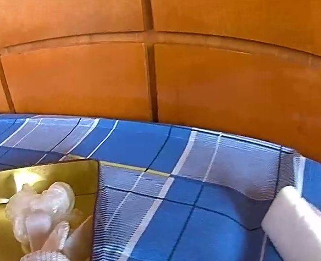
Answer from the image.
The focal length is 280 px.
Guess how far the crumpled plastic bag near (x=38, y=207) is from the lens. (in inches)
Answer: 9.9
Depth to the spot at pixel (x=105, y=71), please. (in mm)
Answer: 506
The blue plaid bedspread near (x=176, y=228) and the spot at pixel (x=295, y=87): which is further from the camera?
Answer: spot at pixel (x=295, y=87)
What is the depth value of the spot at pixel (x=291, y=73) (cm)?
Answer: 38.4
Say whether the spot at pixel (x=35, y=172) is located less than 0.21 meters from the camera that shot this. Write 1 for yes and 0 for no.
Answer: 0
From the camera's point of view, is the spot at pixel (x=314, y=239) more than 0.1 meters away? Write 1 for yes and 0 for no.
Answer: 1
